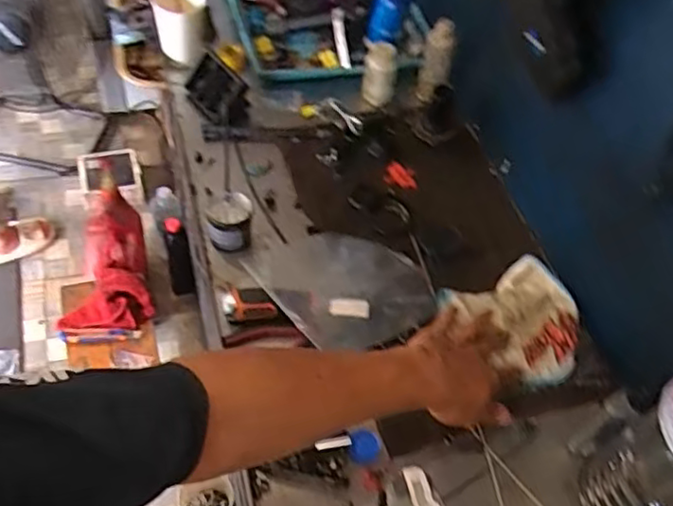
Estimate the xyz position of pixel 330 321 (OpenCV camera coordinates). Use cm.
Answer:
(-0.7, 7.4, 68.1)

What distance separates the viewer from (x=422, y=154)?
0.872 meters

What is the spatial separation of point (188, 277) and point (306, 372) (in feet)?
4.115

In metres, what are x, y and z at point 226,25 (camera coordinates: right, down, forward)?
(-0.178, -0.362, 1.059)

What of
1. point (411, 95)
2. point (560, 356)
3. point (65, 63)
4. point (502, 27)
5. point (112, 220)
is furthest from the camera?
point (65, 63)

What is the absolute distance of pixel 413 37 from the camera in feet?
3.301

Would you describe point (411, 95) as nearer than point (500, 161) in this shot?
No

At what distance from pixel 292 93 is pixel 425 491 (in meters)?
0.596

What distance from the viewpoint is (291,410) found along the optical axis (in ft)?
1.402

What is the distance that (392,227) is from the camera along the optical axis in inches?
31.72

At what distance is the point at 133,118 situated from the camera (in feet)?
6.581

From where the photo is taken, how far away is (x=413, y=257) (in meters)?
0.768

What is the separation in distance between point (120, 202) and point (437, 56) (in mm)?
955

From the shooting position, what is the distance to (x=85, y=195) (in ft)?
5.859

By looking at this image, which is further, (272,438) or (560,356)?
(560,356)

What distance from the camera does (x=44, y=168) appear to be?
1858 millimetres

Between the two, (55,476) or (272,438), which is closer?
(55,476)

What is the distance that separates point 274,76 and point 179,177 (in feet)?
2.982

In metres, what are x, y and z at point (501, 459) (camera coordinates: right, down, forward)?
(0.166, 0.210, 0.650)

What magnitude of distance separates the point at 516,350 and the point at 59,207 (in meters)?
1.467

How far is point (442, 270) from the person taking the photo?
0.792 m

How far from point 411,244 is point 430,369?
259 mm

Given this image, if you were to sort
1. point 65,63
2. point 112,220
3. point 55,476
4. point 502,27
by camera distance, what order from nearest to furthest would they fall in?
point 55,476 → point 502,27 → point 112,220 → point 65,63
